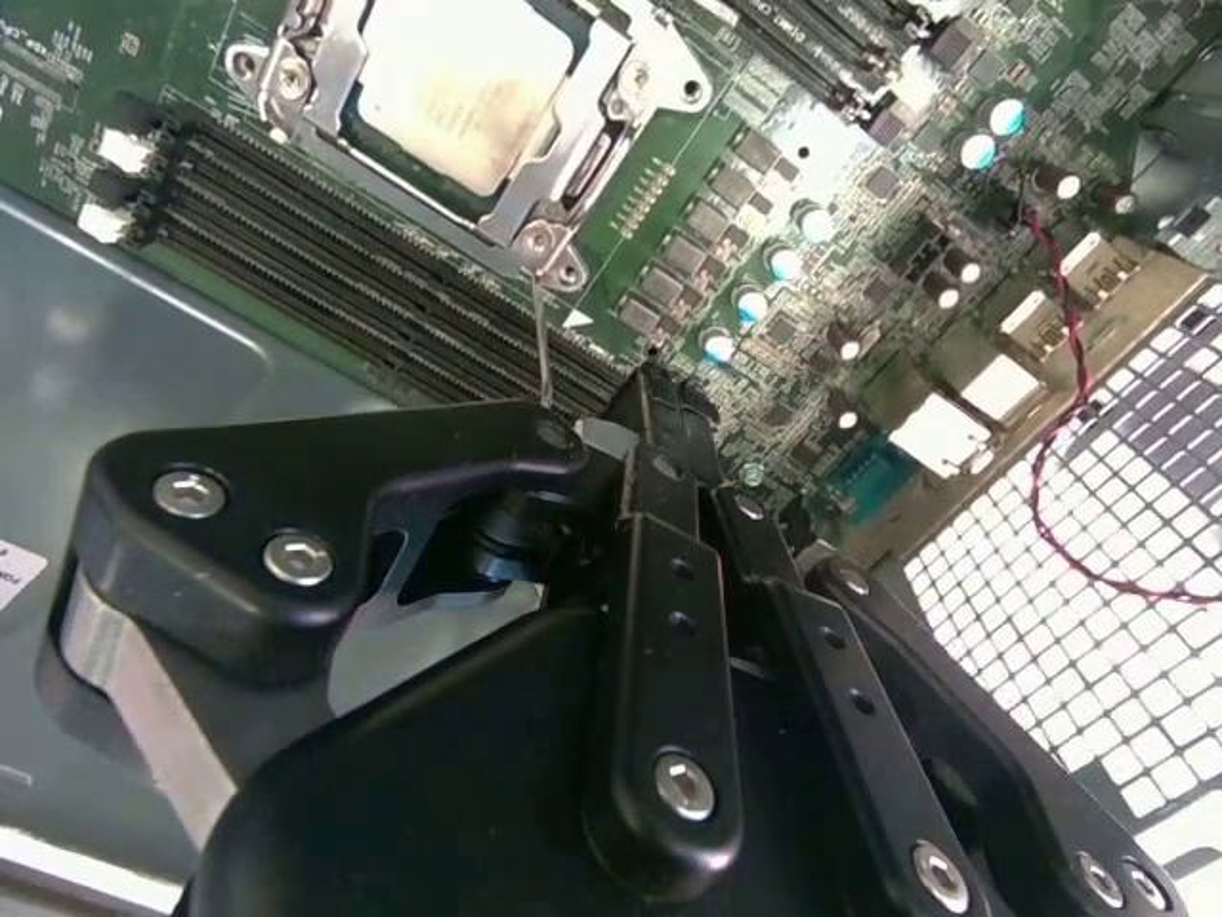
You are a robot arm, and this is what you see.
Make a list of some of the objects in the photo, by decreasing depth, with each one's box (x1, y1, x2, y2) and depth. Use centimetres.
green motherboard: [0, 0, 1222, 554]; 20.2 cm
red wire: [1025, 212, 1222, 606]; 16.8 cm

